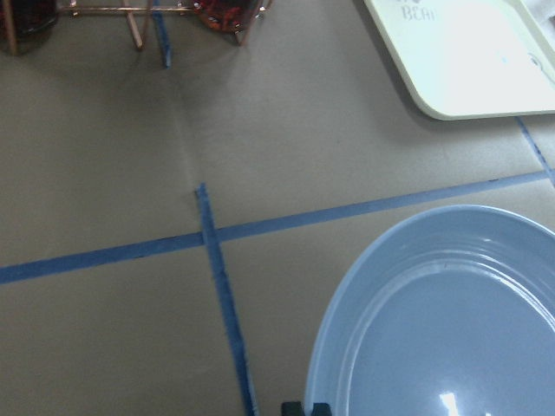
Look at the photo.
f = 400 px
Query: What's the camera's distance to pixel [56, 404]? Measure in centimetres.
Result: I'd say 21.1 cm.
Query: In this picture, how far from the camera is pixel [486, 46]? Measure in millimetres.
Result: 518 mm, roughly.
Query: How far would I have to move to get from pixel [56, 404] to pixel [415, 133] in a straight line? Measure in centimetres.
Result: I'd say 36.4 cm.
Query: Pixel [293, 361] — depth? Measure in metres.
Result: Estimated at 0.266 m.
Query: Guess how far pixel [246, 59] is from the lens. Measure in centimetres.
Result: That's 35.6 cm.
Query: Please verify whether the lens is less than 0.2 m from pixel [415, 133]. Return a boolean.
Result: false
